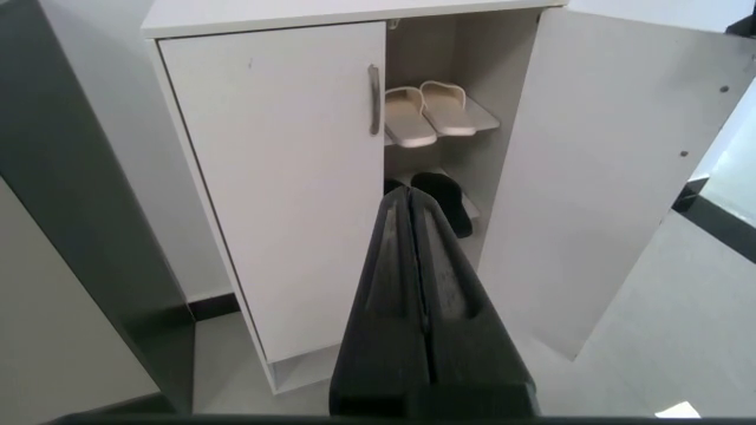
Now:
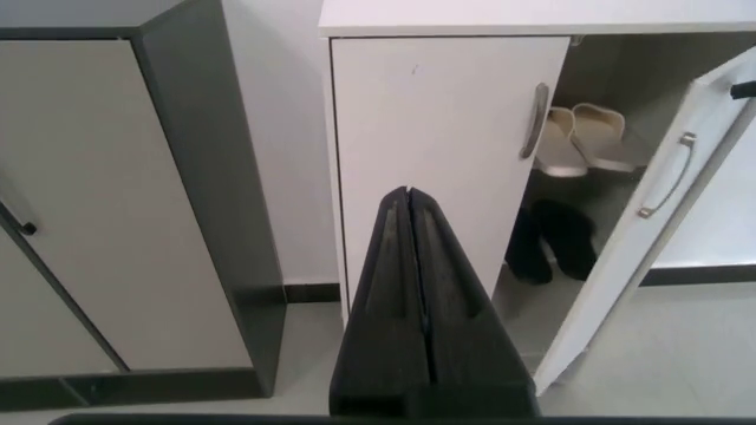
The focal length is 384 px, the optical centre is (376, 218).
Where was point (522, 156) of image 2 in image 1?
[372, 133]
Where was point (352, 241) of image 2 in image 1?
[232, 238]
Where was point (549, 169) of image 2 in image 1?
[405, 142]
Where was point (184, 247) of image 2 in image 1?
[49, 276]
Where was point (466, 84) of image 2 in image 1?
[301, 72]
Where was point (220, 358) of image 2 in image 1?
[121, 389]
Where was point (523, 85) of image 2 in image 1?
[355, 68]
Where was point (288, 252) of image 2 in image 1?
[186, 268]
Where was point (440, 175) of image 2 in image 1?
[300, 160]
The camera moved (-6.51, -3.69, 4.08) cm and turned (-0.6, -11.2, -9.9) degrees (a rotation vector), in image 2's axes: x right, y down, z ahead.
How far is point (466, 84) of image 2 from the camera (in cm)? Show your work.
Same point in image 1: (301, 72)
Lens distortion: small
With the camera's turn undone = (301, 72) rotated by (0.6, 11.2, 9.9) degrees = (403, 65)
Disparity in x = 403 - 466 = -63 px
Pixels from centre = 403 - 376 = 27 px
Depth = (focal length * move right - pixels from centre * move ahead) / disparity = (384 * (-6.51) - 27 * 4.08) / (-63) = (-2499.84 - 110.16) / (-63) = -2610 / (-63) = 41.4 cm
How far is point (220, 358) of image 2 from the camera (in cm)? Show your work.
Same point in image 1: (121, 389)
Lens distortion: small
With the camera's turn undone = (121, 389) rotated by (0.6, 11.2, 9.9) degrees = (197, 331)
Disparity in y = 331 - 358 = -27 px
Pixels from centre = 331 - 218 = 113 px
Depth = (focal length * move down - pixels from centre * move ahead) / disparity = (384 * (-3.69) - 113 * 4.08) / (-27) = (-1416.96 - 461.04) / (-27) = -1878 / (-27) = 69.6 cm
